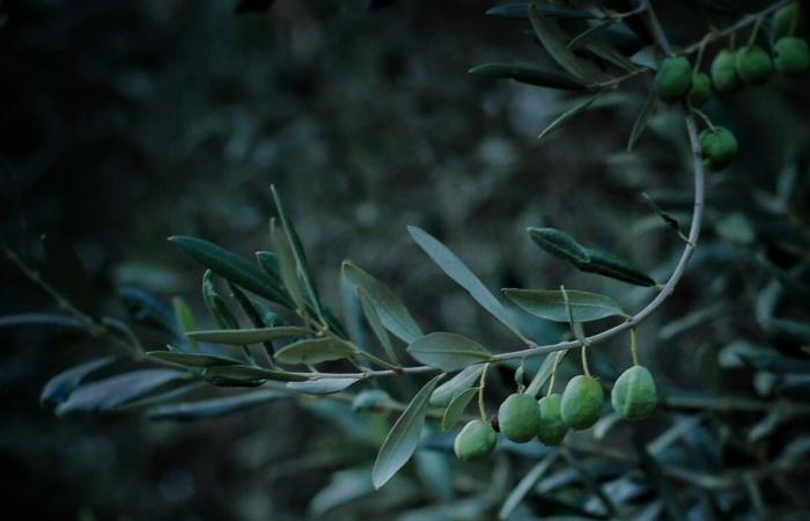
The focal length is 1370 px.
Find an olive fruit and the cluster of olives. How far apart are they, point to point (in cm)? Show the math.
Olive fruit: pixel (634, 394), depth: about 46.3 cm
Cluster of olives: pixel (560, 413), depth: about 46.7 cm
Difference in the image plane: about 2.6 cm
Depth difference = 46.7 - 46.3 = 0.4 cm
Total distance = sqrt(difference in the image plane^2 + depth difference^2) = sqrt(2.6^2 + 0.4^2) = 2.6 cm
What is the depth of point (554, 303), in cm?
49.8
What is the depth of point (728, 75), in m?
0.56
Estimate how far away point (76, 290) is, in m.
0.66
